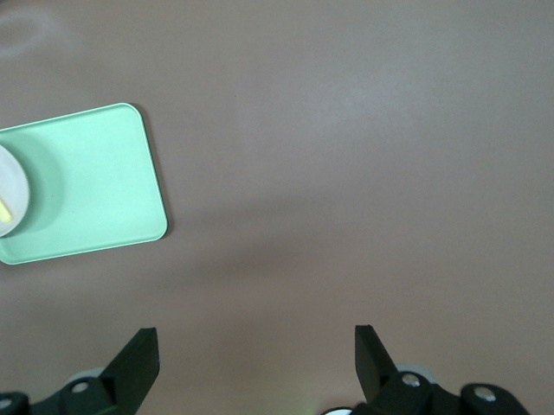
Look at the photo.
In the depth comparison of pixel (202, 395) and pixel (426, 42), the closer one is pixel (426, 42).
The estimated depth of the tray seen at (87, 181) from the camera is 25.6 in.
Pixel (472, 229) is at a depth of 23.9 in.
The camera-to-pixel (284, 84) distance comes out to 23.2 in.
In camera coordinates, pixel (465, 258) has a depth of 24.3 in.
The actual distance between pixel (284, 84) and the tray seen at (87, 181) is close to 16.6 in.
